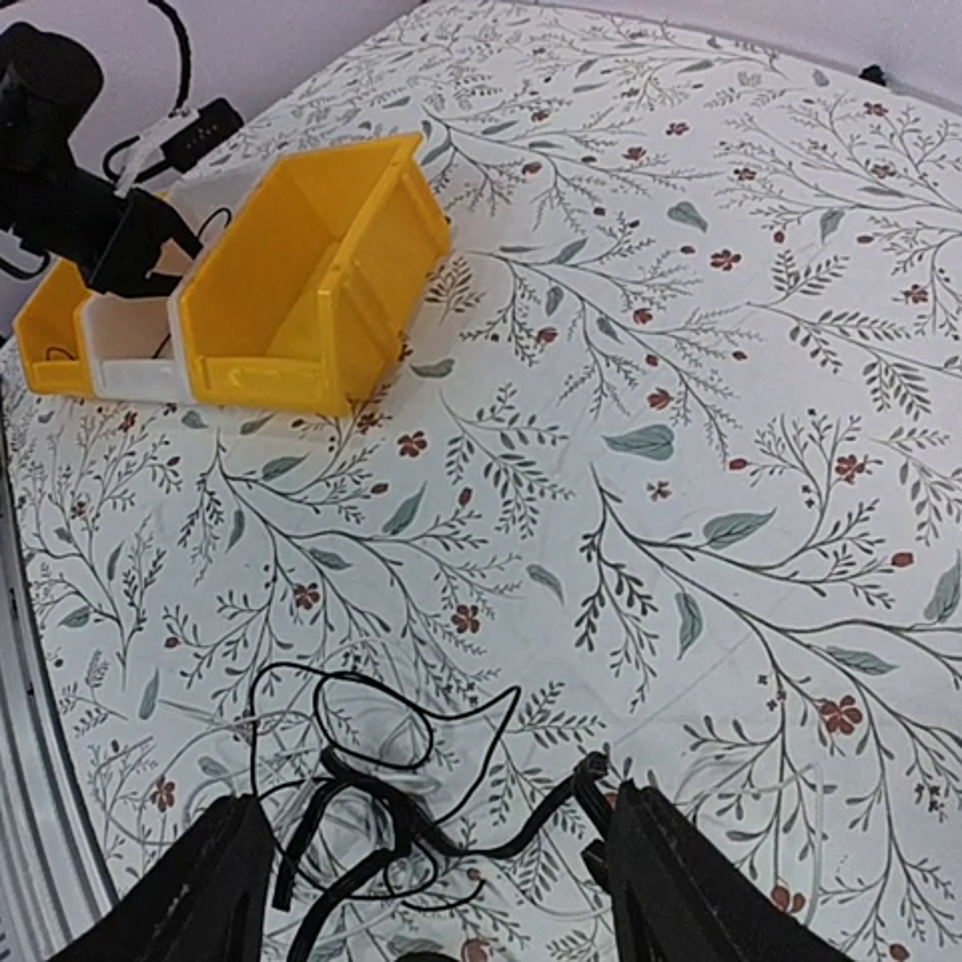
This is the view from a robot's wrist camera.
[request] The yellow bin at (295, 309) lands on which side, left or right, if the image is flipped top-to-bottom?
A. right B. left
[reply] B. left
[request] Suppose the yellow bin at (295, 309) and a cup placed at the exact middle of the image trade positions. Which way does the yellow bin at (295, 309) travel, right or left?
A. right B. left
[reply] A. right
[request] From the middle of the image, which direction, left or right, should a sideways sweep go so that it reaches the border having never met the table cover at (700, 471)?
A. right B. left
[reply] B. left
